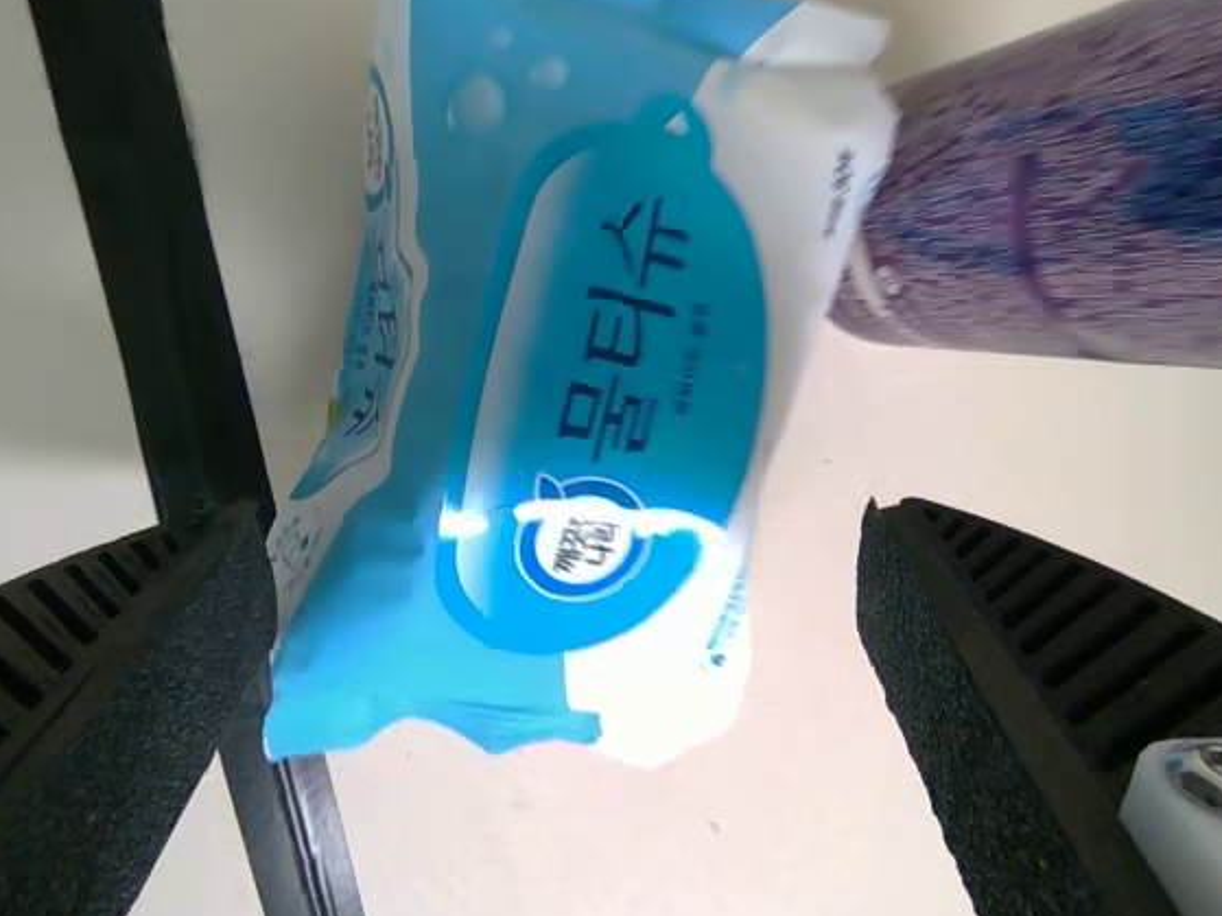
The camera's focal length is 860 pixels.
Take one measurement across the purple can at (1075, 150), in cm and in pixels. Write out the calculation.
Physical span ~ 5.2 cm
Endpoints: (1075, 20), (1075, 357)
Span in pixels = 357 - 20 = 337 px
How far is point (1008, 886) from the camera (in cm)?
7.2
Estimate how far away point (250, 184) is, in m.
0.150
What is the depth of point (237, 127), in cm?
14.8
